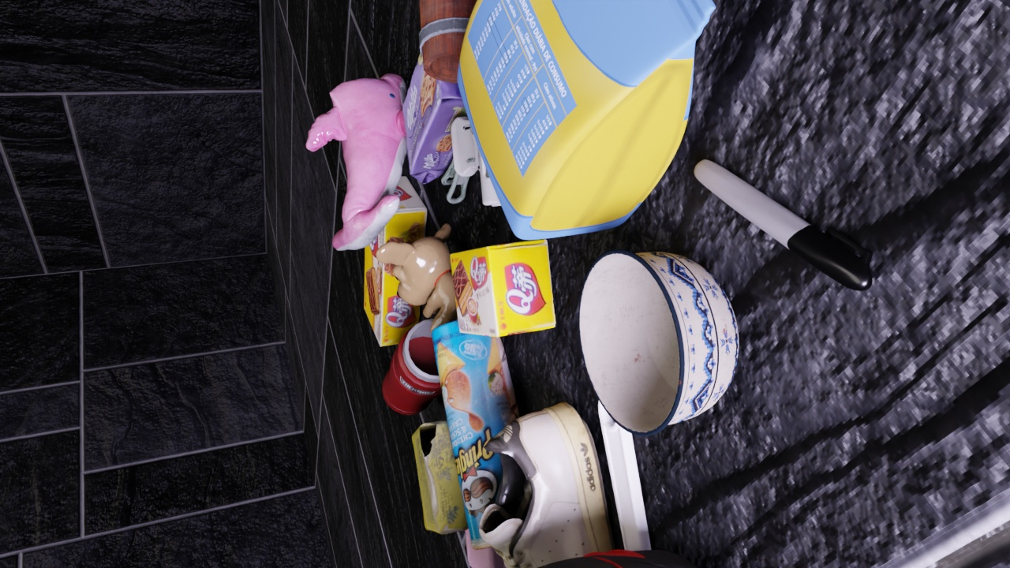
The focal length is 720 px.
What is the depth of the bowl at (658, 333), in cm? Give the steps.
Opposite edges: (649, 251), (649, 436)
Real span across the line of sight ≈ 11.6 cm
Span in pixels = 436 - 251 = 185 px
Distance from the camera = focal length × real span / span in pixels = 720 × 11.6 / 185 = 45.1 cm
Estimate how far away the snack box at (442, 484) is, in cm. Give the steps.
Opposite edges: (429, 422), (446, 533)
Real span across the line of sight ≈ 13.0 cm
Span in pixels = √((446 - 429)² + (533 - 422)²) = 112 px
Distance from the camera = focal length × real span / span in pixels = 720 × 13.0 / 112 = 83.6 cm
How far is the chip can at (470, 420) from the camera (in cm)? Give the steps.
Opposite edges: (447, 323), (485, 546)
Real span across the line of sight ≈ 23.6 cm
Span in pixels = √((485 - 447)² + (546 - 323)²) = 226 px
Distance from the camera = focal length × real span / span in pixels = 720 × 23.6 / 226 = 75.2 cm
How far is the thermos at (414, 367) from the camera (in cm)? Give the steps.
Opposite edges: (409, 329), (420, 411)
Real span across the line of sight ≈ 11.0 cm
Span in pixels = √((420 - 409)² + (411 - 329)²) = 83 px
Distance from the camera = focal length × real span / span in pixels = 720 × 11.0 / 83 = 95.4 cm
